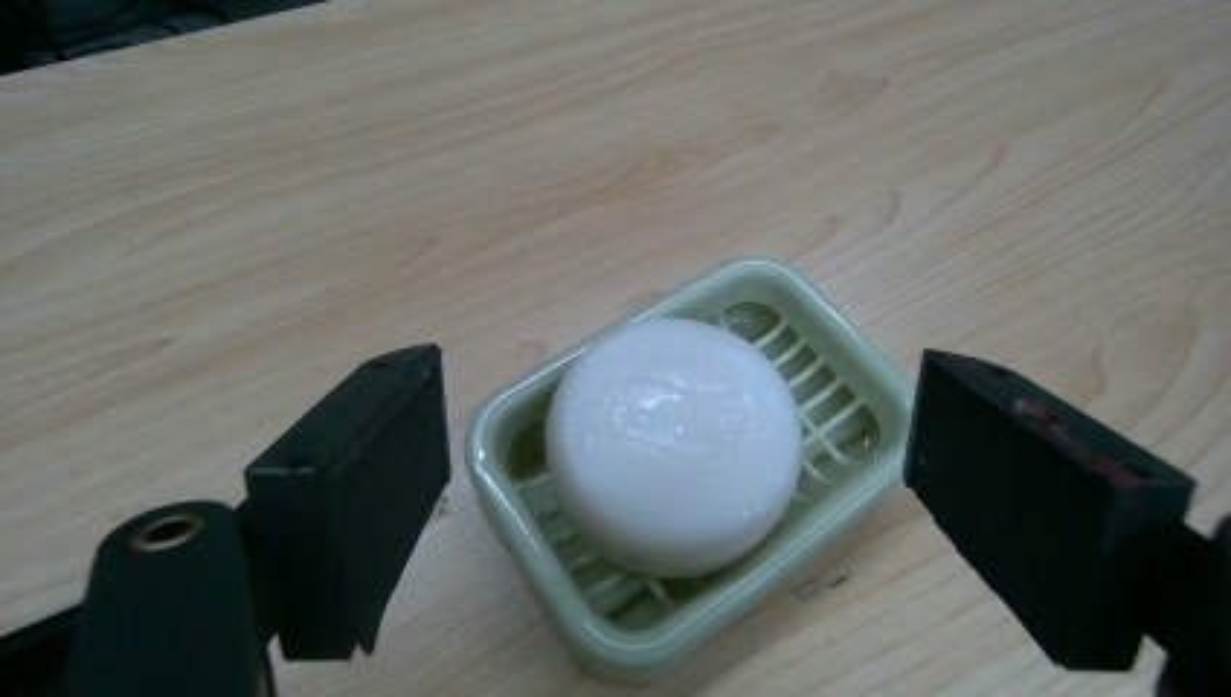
- Please check if the round white soap bar @ (672, 419)'s width goes beyond 14 centimeters. True or false?
- False.
- What is the depth value of the round white soap bar @ (672, 419)?
- 15.4 centimeters.
